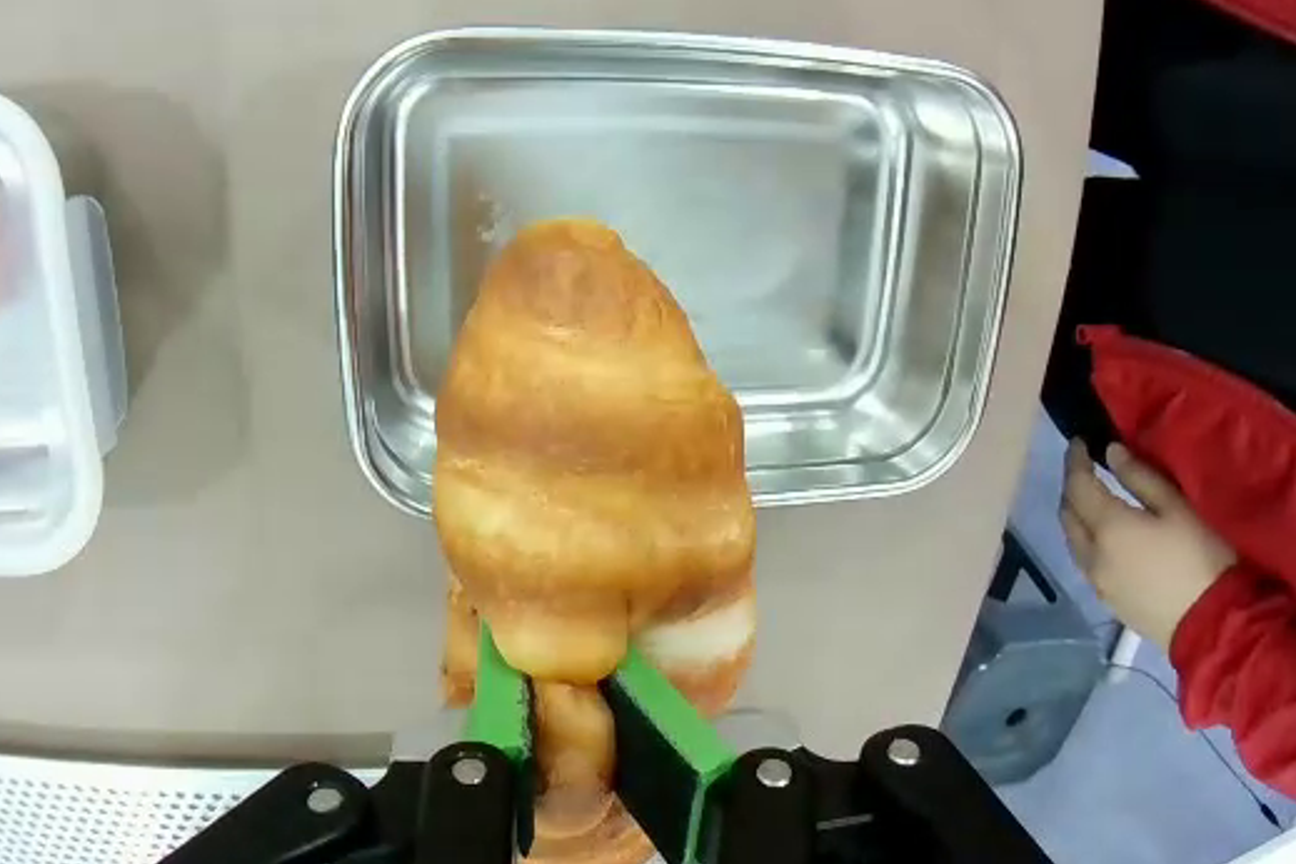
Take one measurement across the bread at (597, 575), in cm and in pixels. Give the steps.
True span ≈ 4.6 cm
Opposite edges: (449, 584), (751, 566)
Apparent span = √((751 − 449)² + (584 − 566)²) = 303 px
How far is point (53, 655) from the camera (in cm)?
30.0
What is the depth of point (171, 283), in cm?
25.8
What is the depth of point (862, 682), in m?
0.364
